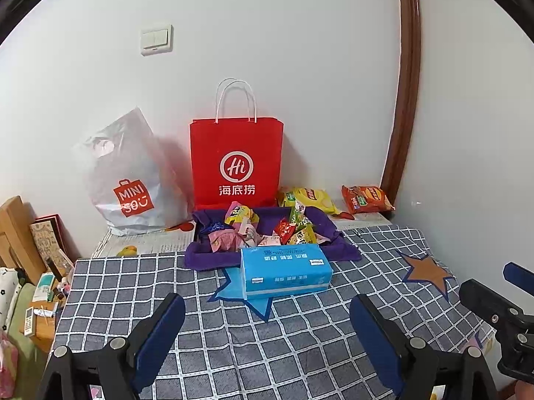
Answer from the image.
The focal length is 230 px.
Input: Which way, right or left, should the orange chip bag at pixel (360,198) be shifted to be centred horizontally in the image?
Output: left
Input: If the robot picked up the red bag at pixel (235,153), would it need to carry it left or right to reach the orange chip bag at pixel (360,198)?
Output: right
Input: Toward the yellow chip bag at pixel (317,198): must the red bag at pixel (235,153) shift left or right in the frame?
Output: right
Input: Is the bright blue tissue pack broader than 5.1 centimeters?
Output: yep
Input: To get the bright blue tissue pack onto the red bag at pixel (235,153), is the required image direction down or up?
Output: up
